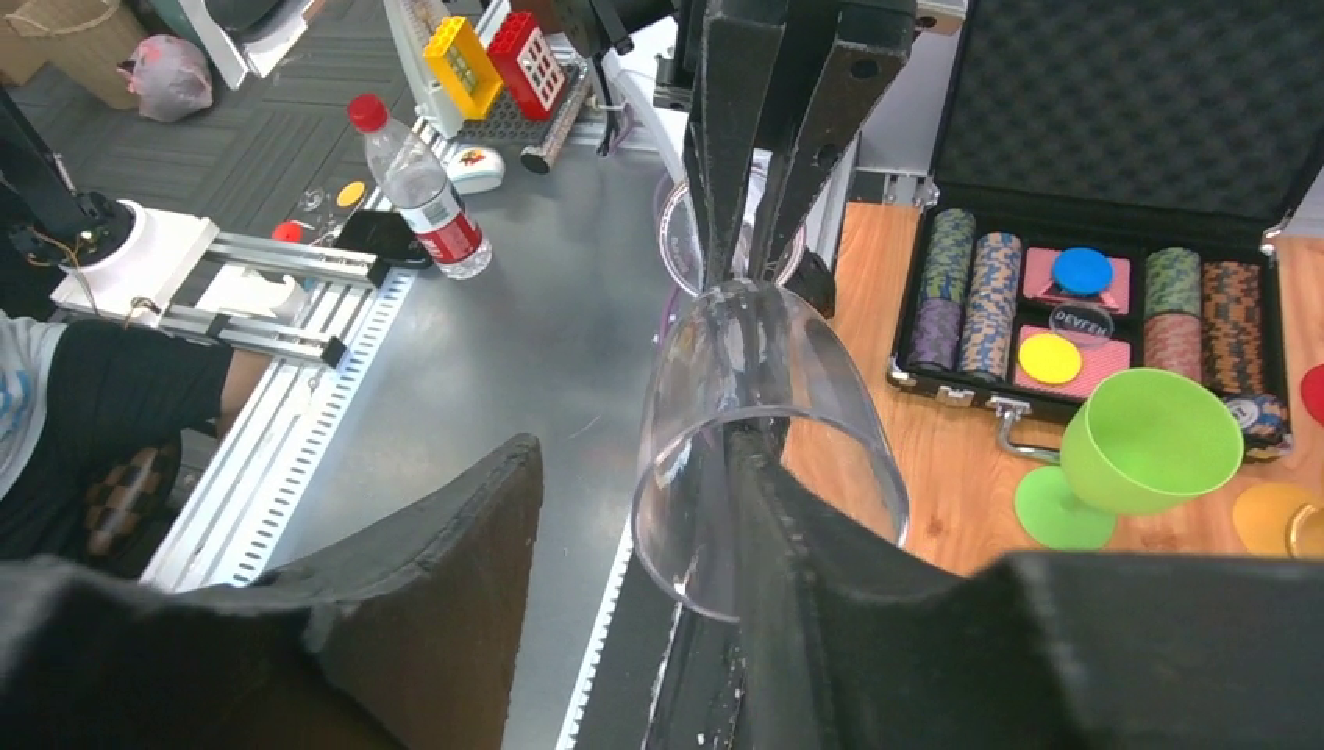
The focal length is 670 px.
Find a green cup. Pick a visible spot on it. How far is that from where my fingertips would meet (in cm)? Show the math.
Where the fingertips would meet: pixel (628, 452), depth ≈ 14.9 cm
Green cup: pixel (1151, 441), depth ≈ 45.4 cm
Ahead = object depth - fingertip depth = 45.4 - 14.9 = 30.5 cm
Right of the fingertips ≈ 34.6 cm
Down from the fingertips ≈ 3.0 cm
Total distance = √(ahead² + right² + down²) = √(30.5² + 34.6² + 3.0²) = 46.2 cm
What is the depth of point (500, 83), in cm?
84.8
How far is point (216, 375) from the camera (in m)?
0.930
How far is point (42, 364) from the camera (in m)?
0.856
